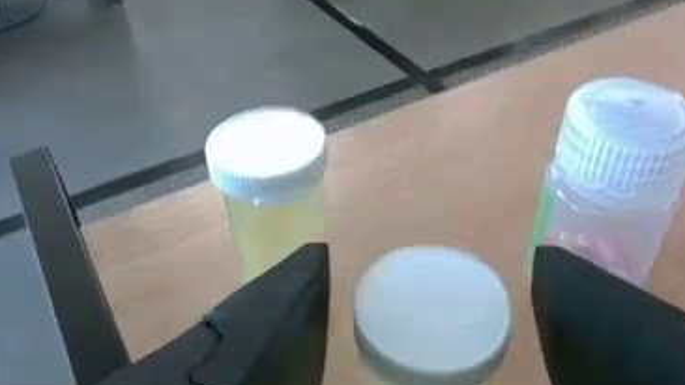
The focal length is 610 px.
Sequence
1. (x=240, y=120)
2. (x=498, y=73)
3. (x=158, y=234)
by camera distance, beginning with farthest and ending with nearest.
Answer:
(x=498, y=73) > (x=158, y=234) > (x=240, y=120)

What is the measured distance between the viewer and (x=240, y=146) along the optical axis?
13.5cm

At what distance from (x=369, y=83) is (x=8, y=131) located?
1190 mm

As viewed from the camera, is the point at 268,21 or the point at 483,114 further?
the point at 268,21

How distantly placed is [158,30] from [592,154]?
2.60m

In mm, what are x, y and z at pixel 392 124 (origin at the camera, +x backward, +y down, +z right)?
(-247, -28, 21)

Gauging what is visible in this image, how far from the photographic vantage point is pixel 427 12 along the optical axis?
2.58 m

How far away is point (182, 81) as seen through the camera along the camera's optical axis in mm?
2205

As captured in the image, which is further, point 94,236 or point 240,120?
point 94,236

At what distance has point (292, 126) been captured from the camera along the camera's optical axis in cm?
14.0

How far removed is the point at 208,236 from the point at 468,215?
86 millimetres

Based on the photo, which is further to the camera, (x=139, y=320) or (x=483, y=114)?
(x=483, y=114)

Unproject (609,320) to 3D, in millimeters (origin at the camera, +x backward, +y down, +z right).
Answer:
(-77, 17, 35)

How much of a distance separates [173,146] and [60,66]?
0.74 m

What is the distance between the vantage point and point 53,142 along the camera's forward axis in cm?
195.6

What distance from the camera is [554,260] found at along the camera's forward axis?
0.315 ft

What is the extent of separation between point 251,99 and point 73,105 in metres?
0.60

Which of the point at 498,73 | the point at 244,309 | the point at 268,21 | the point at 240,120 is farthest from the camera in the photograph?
the point at 268,21

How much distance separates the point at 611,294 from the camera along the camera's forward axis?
82 mm

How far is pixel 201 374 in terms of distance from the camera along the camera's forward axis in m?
0.06

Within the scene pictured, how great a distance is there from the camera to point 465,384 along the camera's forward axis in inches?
3.69

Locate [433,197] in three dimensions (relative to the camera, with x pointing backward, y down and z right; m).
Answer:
(-0.211, 0.001, 0.032)
